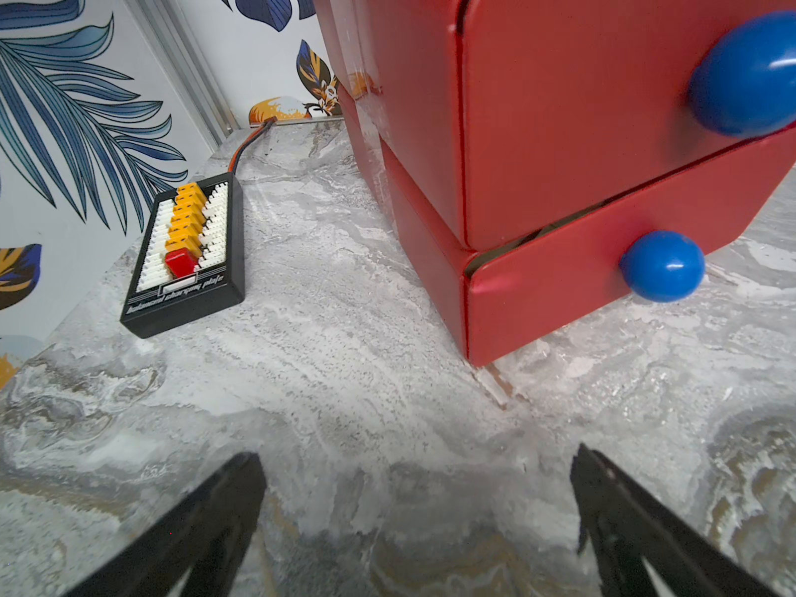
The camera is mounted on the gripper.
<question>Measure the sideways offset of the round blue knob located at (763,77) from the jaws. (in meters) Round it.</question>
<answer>right by 0.09 meters</answer>
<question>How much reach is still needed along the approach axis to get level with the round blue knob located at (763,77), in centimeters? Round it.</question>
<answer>roughly 4 centimeters</answer>
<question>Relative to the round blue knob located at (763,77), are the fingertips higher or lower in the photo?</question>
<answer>lower</answer>
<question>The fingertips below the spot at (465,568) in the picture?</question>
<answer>no</answer>
